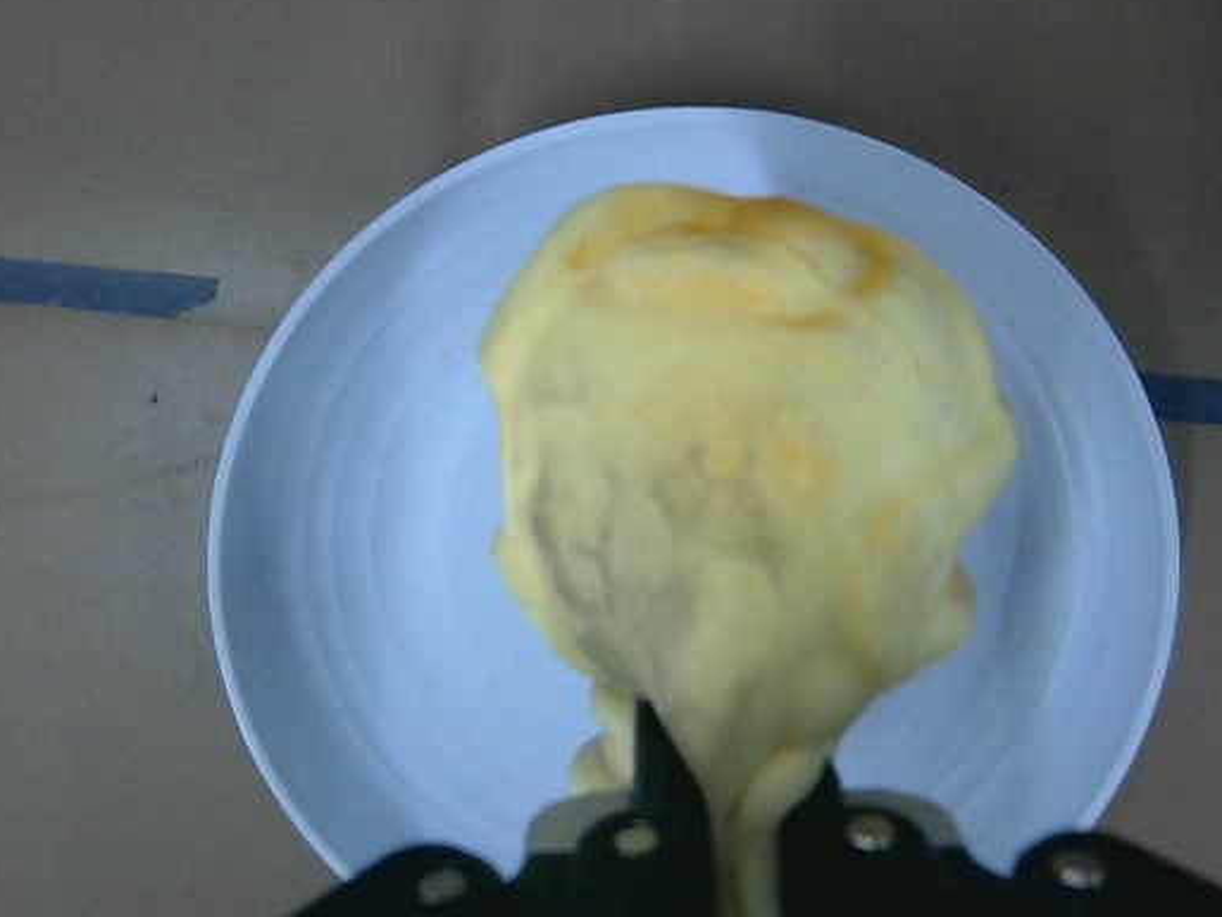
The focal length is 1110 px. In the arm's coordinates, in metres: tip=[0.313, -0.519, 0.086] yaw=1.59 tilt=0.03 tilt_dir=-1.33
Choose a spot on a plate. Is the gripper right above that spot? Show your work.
Plate: at (408, 713)
Where the gripper would land: (720, 744)
Error right in the picture ≈ -0.068 m
Error up in the picture ≈ -0.036 m, ignoring height (the point only appears above the landing spot because of the viewpoint)
Picture right, in the arm's axes = (cos(yaw), sin(yaw)) = (cos(1.59), sin(1.59)) = (-0.019, 1.000)
Picture up, in the arm's axes = (-sin(yaw), cos(yaw)) = (-1.000, -0.019)
Move = error right × picture right + error up × picture up = -0.068 × (-0.019, 1.000) + (-0.036) × (-1.000, -0.019) = (0.037, -0.067) m
New position = tip + move = (0.313, -0.519) + (0.037, -0.067) = (0.350, -0.586) m
Length of the move = √(0.037² + (-0.067)²) = 0.077 m
Lined up (within 0.02 m)? 0.077 ≥ 0.02, so no
